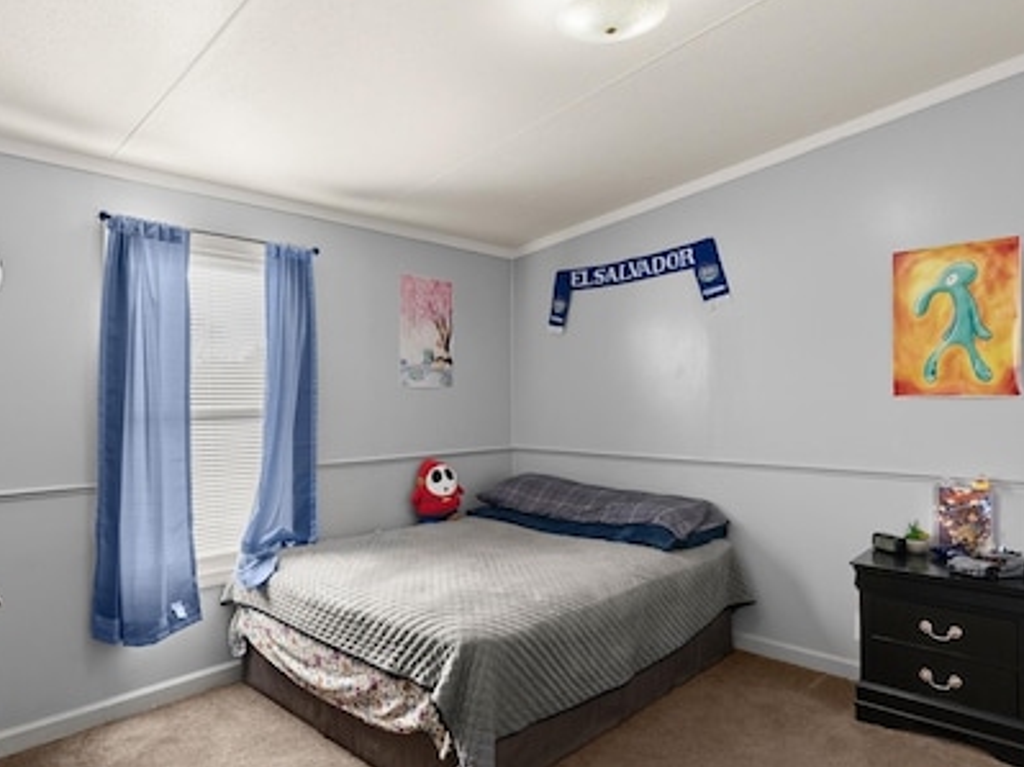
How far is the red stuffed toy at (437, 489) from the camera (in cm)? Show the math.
Edges: (432, 457), (432, 522)
Actual span ≈ 37.1 cm
Apparent span = 522 - 457 = 65 px
Focal length ≈ 700 px
Distance from the camera = focal length · actual span / apparent span = 700 · 37.1 / 65 = 399.5 cm
